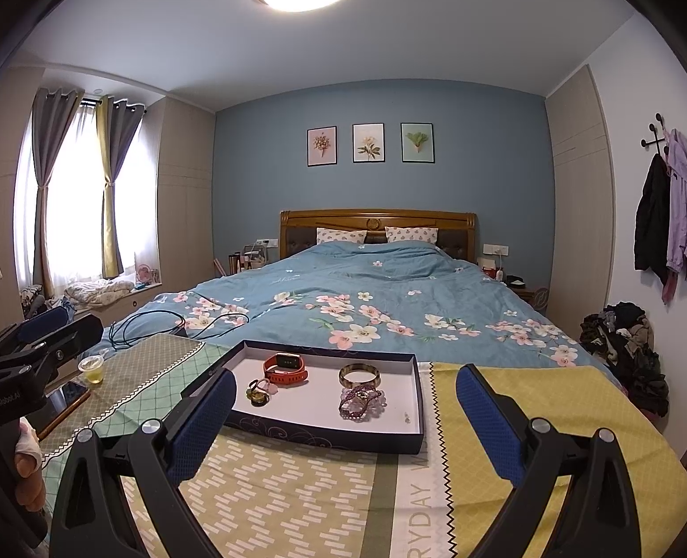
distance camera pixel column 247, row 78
Pixel column 247, row 78 sits 1.97 m from the camera.
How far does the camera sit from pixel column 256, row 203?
The z-distance from the camera to pixel column 256, row 203 is 2.70 m.
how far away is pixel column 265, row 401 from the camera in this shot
The estimated depth of pixel column 265, row 401 from the camera is 0.33 m.
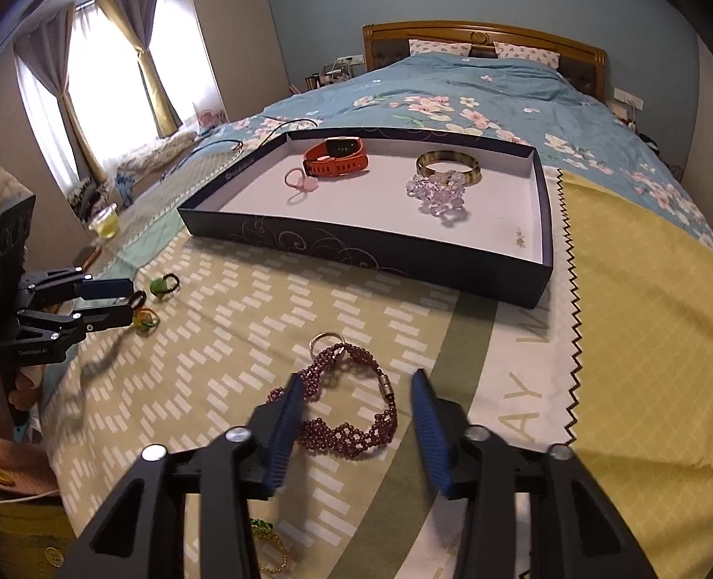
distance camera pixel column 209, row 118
Pixel column 209, row 118 sits 2.00 m from the camera.
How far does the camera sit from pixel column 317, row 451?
The z-distance from the camera to pixel column 317, row 451 is 0.11 m.
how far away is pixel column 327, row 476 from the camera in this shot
The estimated depth of pixel column 327, row 476 from the camera is 0.10 m.
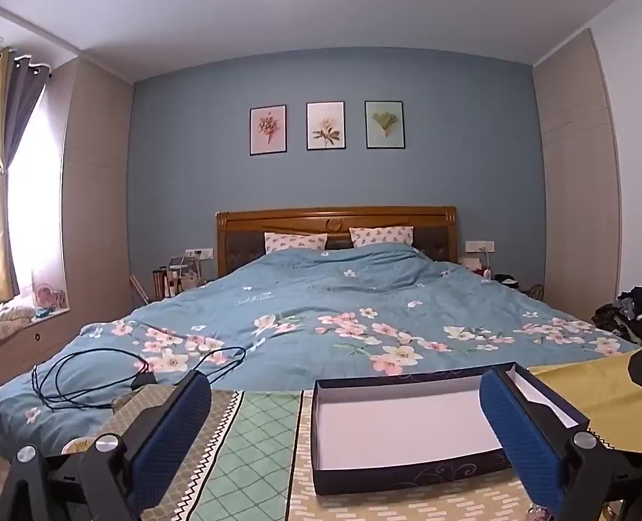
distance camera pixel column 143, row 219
Pixel column 143, row 219 sits 2.65 m from the camera.
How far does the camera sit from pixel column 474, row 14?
The z-distance from the camera to pixel column 474, row 14 is 1.68 m.
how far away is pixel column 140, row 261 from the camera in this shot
The estimated depth of pixel column 140, row 261 from the camera is 2.68 m.
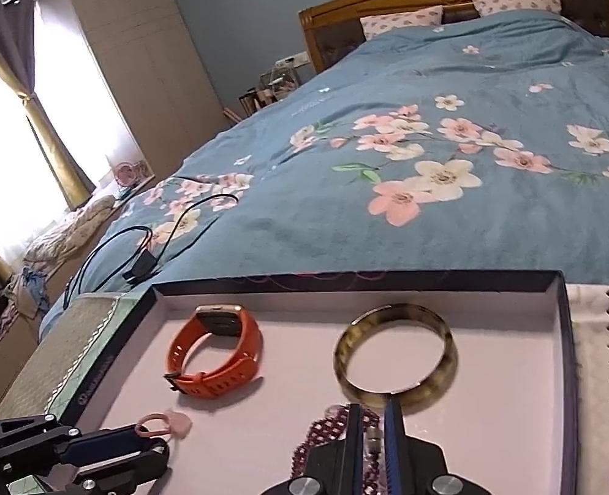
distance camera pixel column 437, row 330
Pixel column 437, row 330 sits 0.18 m from the camera.
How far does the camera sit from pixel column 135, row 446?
The z-distance from the camera to pixel column 135, row 446 is 0.18 m.
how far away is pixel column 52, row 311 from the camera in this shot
The estimated depth of pixel column 52, row 311 from the camera is 0.91 m.
